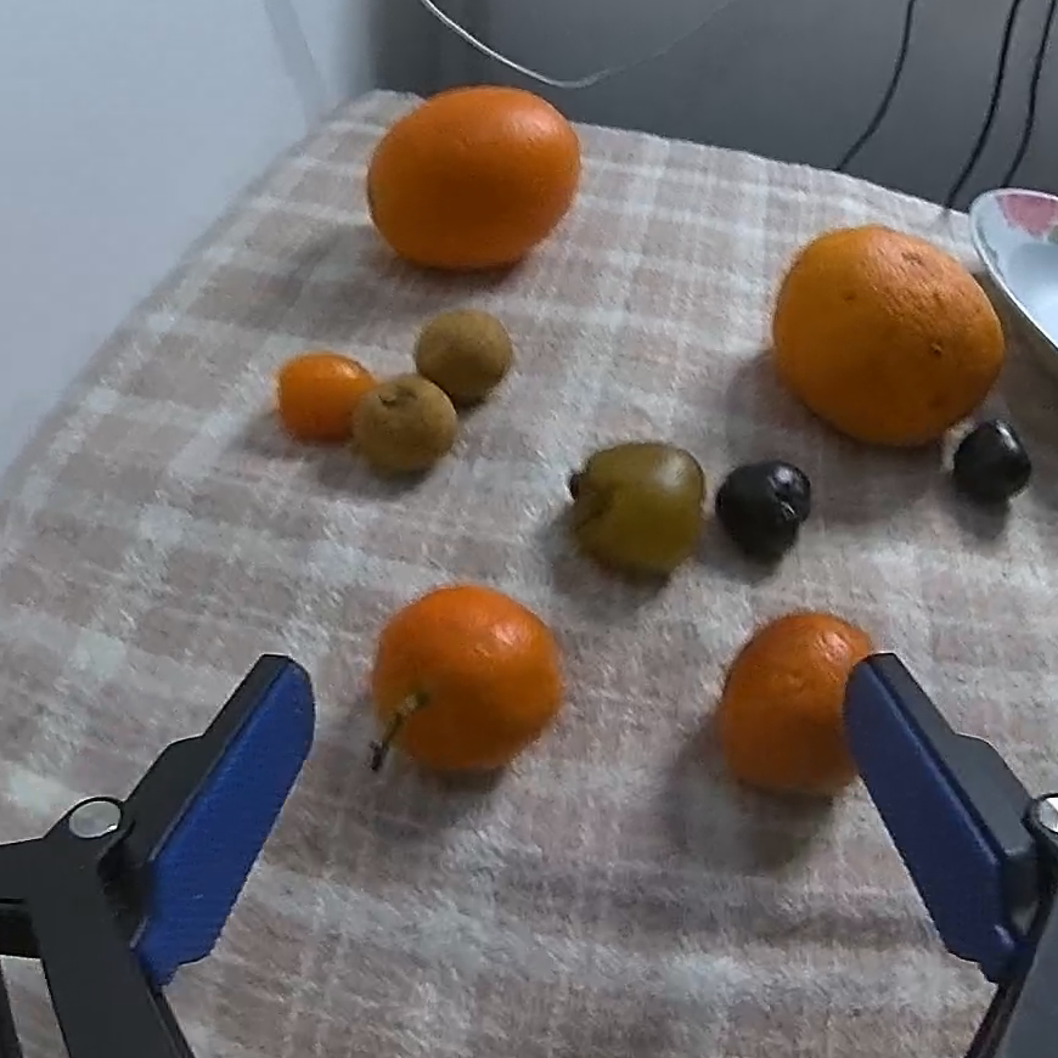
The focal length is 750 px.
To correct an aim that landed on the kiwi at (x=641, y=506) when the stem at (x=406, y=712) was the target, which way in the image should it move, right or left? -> left
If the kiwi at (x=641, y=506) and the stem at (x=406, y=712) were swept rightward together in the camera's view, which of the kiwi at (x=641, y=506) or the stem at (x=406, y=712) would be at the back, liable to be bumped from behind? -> the stem
